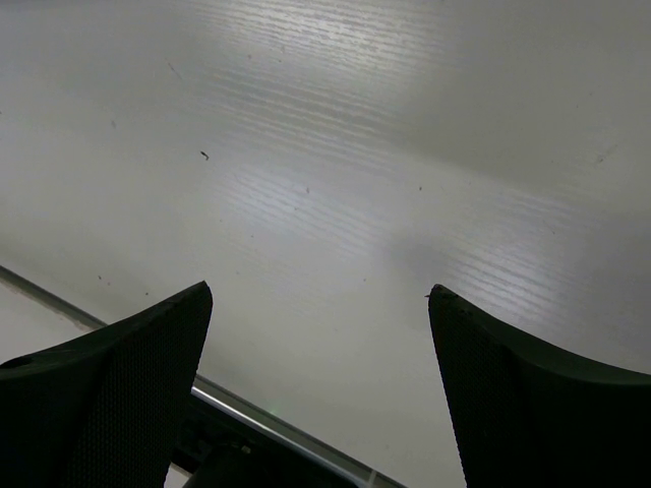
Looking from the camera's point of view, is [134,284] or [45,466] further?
[134,284]

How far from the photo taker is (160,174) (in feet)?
0.939

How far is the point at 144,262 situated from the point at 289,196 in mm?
154

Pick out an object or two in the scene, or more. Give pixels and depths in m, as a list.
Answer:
- metal rail (264,417): 0.337 m

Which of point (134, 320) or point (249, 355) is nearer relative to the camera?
point (134, 320)

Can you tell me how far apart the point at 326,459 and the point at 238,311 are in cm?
14.0

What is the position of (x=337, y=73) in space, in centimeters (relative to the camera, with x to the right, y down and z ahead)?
(0.1, -9.0, 21.3)

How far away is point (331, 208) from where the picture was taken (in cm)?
24.2

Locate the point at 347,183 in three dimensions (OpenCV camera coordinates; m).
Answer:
(0.007, -0.033, 0.233)

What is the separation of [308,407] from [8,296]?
0.351 m

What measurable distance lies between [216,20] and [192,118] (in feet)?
0.200

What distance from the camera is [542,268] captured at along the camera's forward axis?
0.677 feet

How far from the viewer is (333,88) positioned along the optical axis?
21.7cm

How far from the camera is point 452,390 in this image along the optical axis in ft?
0.397

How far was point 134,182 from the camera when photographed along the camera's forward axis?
0.299 meters

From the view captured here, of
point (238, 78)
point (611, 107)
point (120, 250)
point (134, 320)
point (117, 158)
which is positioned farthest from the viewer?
point (120, 250)

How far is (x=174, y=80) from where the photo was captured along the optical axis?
25.4 centimetres

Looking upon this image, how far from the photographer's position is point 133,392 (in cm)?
9.3
